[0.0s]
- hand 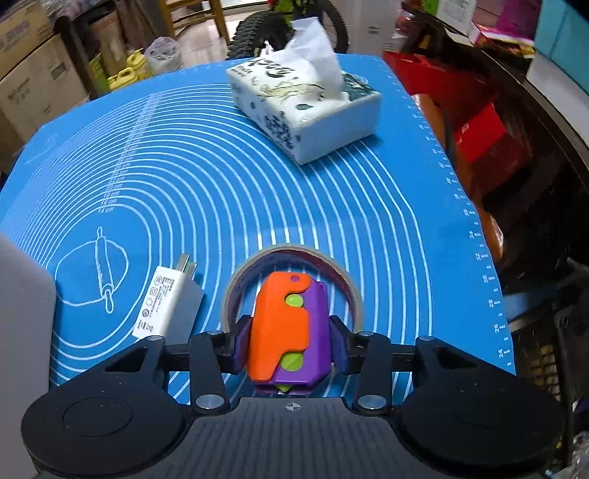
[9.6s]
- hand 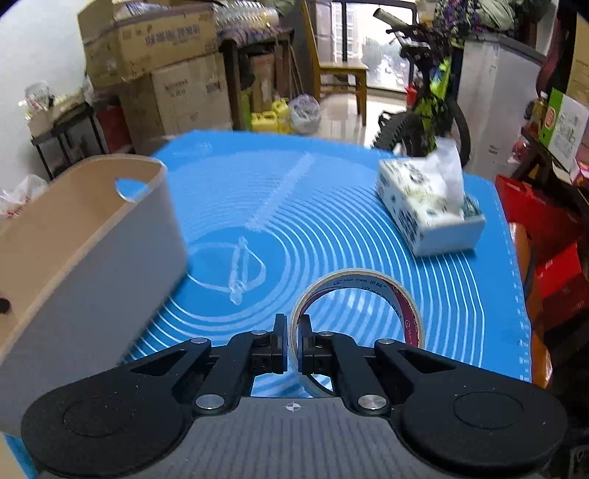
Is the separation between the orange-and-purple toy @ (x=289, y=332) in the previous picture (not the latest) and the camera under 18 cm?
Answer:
yes
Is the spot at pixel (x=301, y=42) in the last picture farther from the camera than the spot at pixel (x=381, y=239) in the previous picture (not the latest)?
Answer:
yes
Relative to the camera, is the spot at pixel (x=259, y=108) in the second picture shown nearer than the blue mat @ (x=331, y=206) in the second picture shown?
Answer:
no
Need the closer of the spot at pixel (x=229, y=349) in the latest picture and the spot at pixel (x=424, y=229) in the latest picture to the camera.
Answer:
spot at pixel (x=229, y=349) in the latest picture
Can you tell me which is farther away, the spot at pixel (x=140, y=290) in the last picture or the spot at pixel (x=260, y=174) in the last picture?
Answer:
spot at pixel (x=260, y=174) in the last picture
